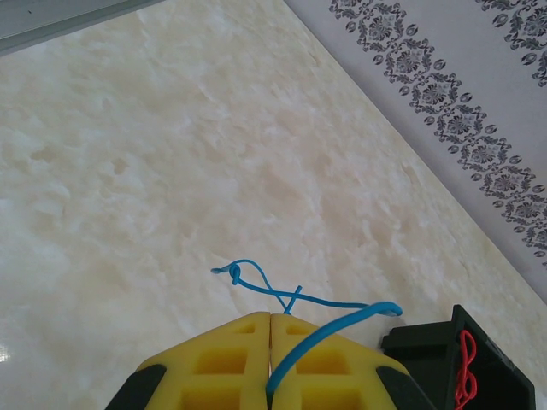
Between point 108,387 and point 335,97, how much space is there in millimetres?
411

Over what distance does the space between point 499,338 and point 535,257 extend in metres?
0.189

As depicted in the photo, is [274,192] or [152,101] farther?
[274,192]

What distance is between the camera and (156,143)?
0.912 ft

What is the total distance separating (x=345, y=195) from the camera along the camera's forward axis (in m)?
0.391

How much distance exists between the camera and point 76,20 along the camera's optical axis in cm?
29.0

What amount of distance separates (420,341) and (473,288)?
0.778 ft

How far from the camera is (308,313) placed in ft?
0.979

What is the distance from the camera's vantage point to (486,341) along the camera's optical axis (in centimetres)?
29.6

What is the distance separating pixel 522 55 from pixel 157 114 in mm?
435

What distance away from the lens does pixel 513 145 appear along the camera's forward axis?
47.1 cm

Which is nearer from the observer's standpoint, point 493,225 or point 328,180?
point 328,180

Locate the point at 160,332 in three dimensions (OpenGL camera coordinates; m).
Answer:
(-0.072, -0.084, -0.225)

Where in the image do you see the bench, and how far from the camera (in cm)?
[171, 171], 27.6 cm

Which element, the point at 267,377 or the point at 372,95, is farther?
the point at 372,95

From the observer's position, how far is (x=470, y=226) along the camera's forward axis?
540 millimetres

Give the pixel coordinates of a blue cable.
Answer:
(235, 272)

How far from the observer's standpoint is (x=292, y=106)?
398 millimetres

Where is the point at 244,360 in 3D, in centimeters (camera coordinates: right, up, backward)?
(-0.5, -3.2, -7.0)
